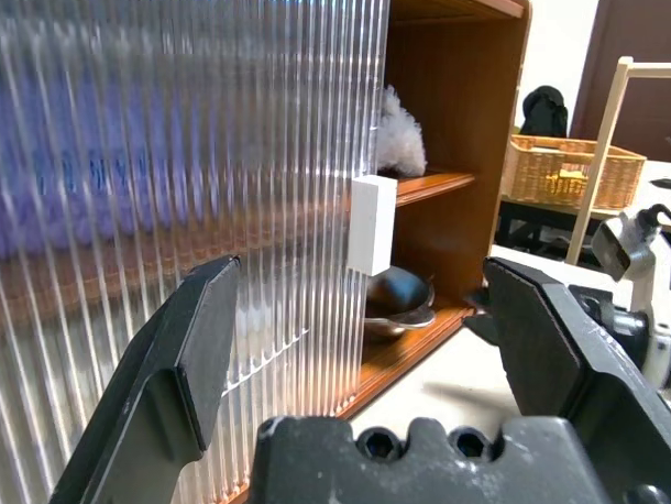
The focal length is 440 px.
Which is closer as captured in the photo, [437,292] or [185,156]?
[185,156]

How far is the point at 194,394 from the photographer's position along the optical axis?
7.3cm

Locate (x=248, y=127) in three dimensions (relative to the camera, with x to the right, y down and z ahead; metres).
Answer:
(-0.038, -0.055, 0.189)

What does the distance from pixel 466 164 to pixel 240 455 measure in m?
0.370

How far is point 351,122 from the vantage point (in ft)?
0.793

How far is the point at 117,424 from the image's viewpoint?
2.44 inches

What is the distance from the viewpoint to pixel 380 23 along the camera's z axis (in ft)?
0.771

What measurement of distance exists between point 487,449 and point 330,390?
258 mm

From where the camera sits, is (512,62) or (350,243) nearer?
(350,243)

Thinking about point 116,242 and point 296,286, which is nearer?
point 116,242

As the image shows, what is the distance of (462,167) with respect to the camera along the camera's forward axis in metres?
0.478

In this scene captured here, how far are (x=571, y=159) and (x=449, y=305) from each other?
0.790 m

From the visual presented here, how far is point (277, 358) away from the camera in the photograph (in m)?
0.248

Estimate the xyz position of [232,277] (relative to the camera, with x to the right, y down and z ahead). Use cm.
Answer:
(-2.4, 0.6, 10.2)

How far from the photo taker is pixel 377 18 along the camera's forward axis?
0.765 ft

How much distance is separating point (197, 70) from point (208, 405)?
132 millimetres

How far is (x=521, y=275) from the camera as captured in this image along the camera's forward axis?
95 millimetres
